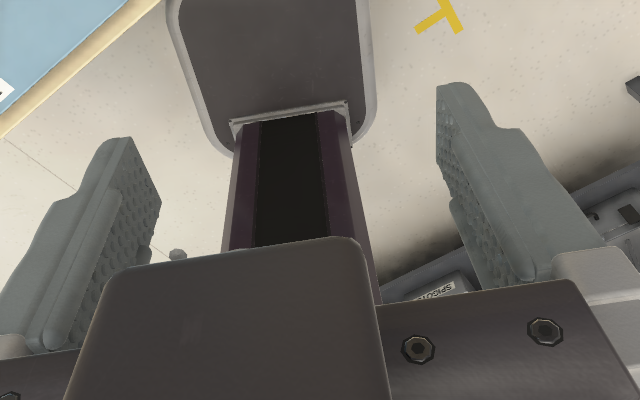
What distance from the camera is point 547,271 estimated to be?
89 mm

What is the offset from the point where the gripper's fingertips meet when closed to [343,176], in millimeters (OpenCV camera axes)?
(52, -25, 706)

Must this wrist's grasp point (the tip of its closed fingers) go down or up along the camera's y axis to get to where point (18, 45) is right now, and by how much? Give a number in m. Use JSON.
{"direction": "up", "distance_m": 0.099}

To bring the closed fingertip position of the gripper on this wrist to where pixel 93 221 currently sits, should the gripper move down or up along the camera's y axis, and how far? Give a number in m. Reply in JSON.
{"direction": "down", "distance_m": 0.022}

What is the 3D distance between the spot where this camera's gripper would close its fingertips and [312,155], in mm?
773

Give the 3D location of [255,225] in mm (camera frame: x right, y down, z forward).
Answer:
(-107, 42, 794)

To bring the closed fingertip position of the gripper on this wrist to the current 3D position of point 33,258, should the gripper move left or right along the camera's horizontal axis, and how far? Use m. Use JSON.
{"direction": "left", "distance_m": 0.056}

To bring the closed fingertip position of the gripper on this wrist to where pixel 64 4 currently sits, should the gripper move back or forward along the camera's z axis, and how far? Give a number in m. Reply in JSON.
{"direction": "forward", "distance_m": 0.187}

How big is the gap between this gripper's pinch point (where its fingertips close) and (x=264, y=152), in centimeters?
81.3

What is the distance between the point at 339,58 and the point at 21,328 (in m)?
0.96

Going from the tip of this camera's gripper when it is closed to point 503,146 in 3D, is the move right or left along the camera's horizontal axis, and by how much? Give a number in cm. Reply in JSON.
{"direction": "right", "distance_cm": 5.4}

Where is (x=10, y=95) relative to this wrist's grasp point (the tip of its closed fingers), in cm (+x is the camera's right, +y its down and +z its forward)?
(-23.8, -6.7, 22.8)

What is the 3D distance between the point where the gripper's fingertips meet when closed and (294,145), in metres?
0.81

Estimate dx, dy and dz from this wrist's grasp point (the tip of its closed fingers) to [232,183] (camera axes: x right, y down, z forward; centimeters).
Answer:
(-15.7, -1.4, 76.1)

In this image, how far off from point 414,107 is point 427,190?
315 mm

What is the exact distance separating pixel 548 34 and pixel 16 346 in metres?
1.41

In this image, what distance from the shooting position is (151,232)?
15.2cm

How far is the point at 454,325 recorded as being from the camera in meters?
0.07

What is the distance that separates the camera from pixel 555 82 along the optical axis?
1339mm

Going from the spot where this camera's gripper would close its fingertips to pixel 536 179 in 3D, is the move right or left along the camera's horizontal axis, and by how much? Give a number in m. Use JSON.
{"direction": "right", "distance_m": 0.058}
